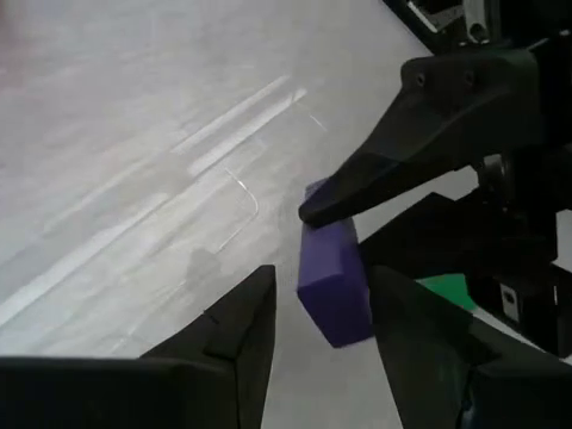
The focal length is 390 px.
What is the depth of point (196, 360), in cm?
5.9
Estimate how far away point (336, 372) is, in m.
0.27
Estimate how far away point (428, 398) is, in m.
0.07
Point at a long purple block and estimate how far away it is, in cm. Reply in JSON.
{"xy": [333, 287], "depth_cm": 11.1}
